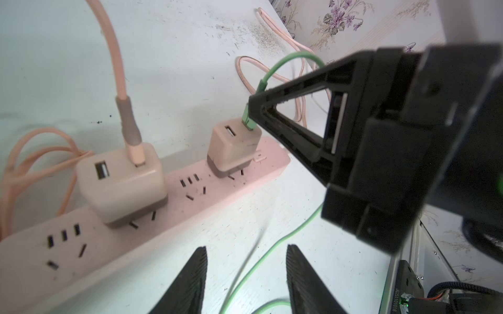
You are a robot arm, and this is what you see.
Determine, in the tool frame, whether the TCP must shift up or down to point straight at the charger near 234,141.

up

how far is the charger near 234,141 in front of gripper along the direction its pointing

8.1 cm

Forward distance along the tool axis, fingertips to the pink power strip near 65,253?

1.0 cm

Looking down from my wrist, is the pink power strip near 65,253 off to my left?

yes

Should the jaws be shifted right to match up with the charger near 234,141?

no

